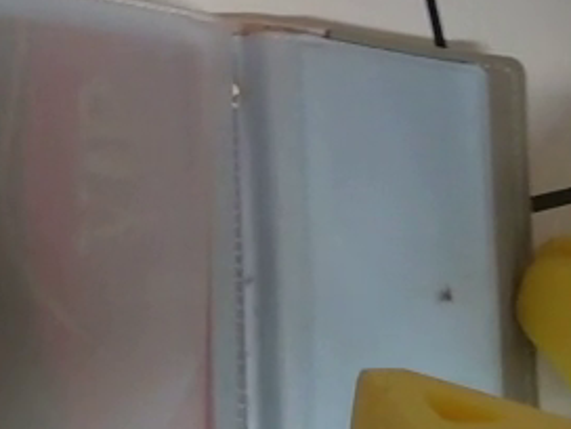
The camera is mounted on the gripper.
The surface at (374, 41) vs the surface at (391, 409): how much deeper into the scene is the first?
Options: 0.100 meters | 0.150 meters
0.100 meters
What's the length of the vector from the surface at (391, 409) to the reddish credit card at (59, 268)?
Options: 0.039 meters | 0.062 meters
0.062 meters
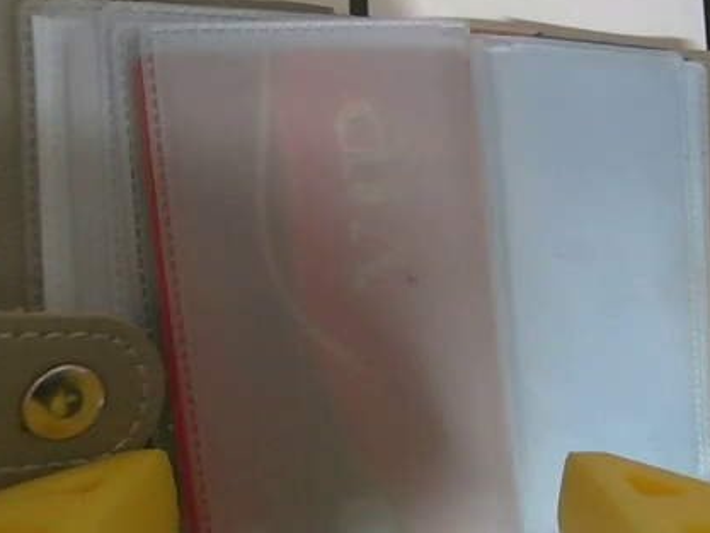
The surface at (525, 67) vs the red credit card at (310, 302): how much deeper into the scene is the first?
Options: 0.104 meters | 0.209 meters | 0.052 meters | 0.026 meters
0.026 meters
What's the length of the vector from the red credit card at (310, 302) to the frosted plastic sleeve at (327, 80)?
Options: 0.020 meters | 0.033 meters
0.033 meters
